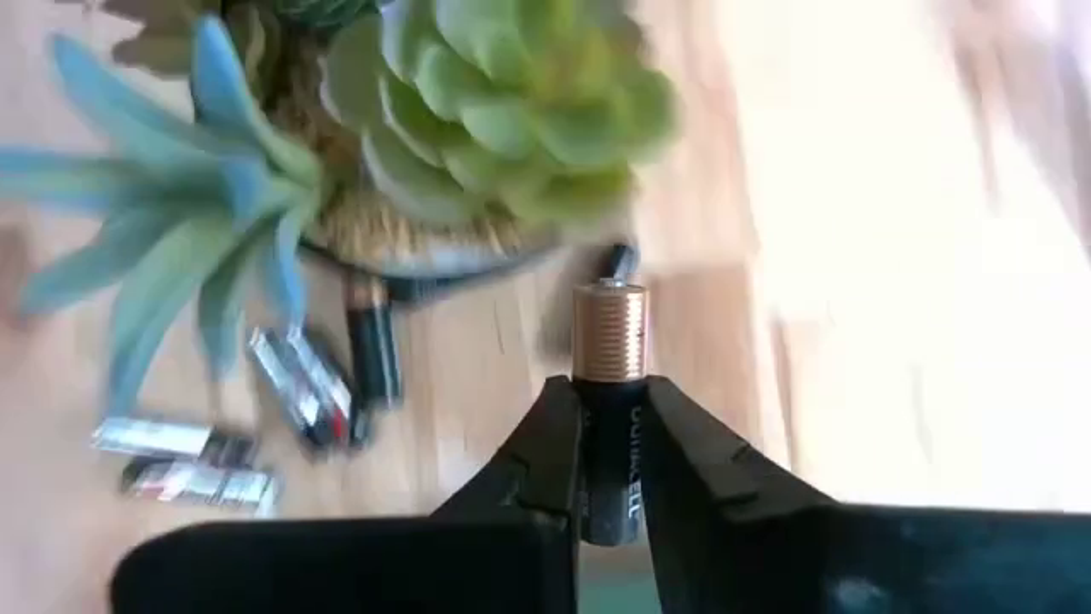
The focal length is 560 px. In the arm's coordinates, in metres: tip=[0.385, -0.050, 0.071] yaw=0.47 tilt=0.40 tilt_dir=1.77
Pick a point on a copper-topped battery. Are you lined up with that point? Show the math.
Copper-topped battery: at (611, 396)
Going straight down, the gripper lands at: (559, 370)
Offset right in the picture: about -0.003 m
Offset up in the picture: about 0.004 m
Picture right, in the arm's axes = (cos(yaw), sin(yaw)) = (cos(0.47), sin(0.47)) = (0.892, 0.453)
Picture up, in the arm's axes = (-sin(yaw), cos(yaw)) = (-0.453, 0.892)
Move = offset right * picture right + offset up * picture up = -0.003 * (0.892, 0.453) + 0.004 * (-0.453, 0.892) = (-0.004, 0.002) m
Target = tip + move = (0.385, -0.050) + (-0.004, 0.002) = (0.381, -0.048) m
Distance to move = sqrt((-0.004)^2 + 0.002^2) = 0.004 m
Lined up (within 0.02 m)? 0.004 < 0.02, so yes
